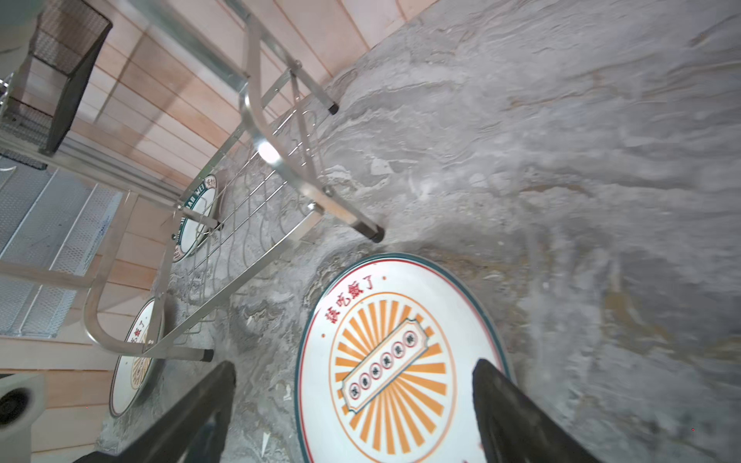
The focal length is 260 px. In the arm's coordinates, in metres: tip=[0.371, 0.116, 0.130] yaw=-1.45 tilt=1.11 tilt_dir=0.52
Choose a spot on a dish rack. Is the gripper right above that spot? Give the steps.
Dish rack: pixel (274, 200)
Going straight down, the gripper lands at: (465, 380)
Offset right in the picture ≈ -0.262 m
Offset up in the picture ≈ 0.246 m
Picture right, in the arm's axes = (cos(yaw), sin(yaw)) = (cos(-1.45), sin(-1.45)) = (0.121, -0.993)
Picture up, in the arm's axes = (-sin(yaw), cos(yaw)) = (0.993, 0.121)
Move = offset right × picture right + offset up × picture up = -0.262 × (0.121, -0.993) + 0.246 × (0.993, 0.121) = (0.213, 0.290) m
Target = tip + move = (0.371, 0.116) + (0.213, 0.290) = (0.584, 0.406) m
Length of the move = √(0.213² + 0.290²) = 0.360 m
Lined up (within 0.02 m)? 0.360 ≥ 0.02, so no
